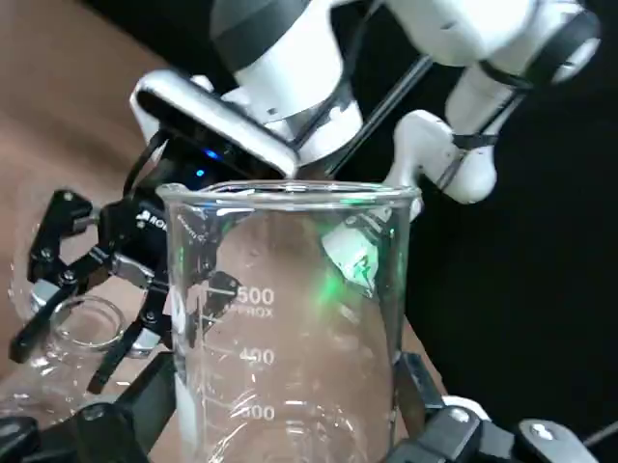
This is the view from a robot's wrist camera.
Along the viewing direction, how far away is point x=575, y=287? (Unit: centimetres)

Maybe 70.8 centimetres.

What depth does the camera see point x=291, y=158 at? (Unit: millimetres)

Maybe 272 millimetres.

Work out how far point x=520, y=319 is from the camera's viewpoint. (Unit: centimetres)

It's roughly 76.1 centimetres from the lens.

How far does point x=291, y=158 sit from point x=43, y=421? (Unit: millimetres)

Close to 283 millimetres.

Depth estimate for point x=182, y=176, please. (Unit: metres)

I'd estimate 0.298 metres.

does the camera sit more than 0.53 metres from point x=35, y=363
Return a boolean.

false

